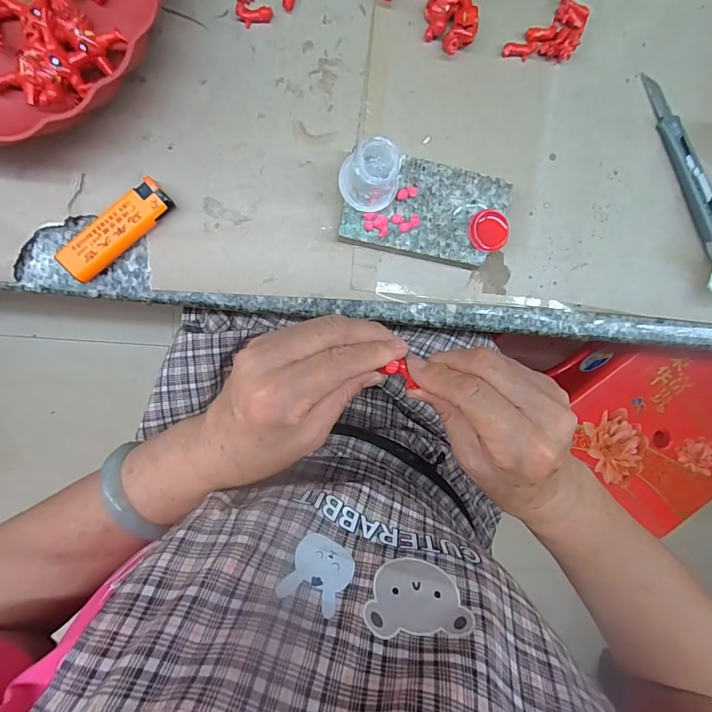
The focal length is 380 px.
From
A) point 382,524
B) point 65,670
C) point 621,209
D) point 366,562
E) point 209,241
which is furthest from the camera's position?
point 621,209

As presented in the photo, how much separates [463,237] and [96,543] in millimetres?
299

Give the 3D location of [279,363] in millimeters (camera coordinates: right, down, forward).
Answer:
(-38, 4, 193)

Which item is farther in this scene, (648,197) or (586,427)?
(586,427)

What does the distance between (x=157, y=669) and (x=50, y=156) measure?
0.964ft

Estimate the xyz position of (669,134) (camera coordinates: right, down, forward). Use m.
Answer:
(0.231, -0.163, 0.284)

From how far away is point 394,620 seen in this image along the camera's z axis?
0.606 feet

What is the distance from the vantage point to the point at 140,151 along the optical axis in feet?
0.827

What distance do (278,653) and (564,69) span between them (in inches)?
15.36

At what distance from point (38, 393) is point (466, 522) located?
3.611 feet

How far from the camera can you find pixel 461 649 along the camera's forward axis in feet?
0.560

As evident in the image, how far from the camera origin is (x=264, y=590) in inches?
7.21

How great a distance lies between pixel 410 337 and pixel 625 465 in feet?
1.471

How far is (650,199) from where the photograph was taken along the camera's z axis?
0.293 meters

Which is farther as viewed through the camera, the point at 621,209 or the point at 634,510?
the point at 634,510

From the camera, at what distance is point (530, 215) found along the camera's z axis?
0.282 metres

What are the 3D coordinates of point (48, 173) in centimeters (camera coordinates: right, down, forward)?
(-20.0, -11.8, 24.9)

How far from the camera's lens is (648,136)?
0.288 meters

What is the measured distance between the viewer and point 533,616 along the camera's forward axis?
20.6cm

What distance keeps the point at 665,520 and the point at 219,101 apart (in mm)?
802

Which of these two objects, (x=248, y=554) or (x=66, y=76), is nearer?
(x=248, y=554)

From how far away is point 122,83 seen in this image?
0.244 meters

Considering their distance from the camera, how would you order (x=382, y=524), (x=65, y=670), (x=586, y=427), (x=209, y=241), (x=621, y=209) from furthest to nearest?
(x=586, y=427), (x=621, y=209), (x=209, y=241), (x=382, y=524), (x=65, y=670)
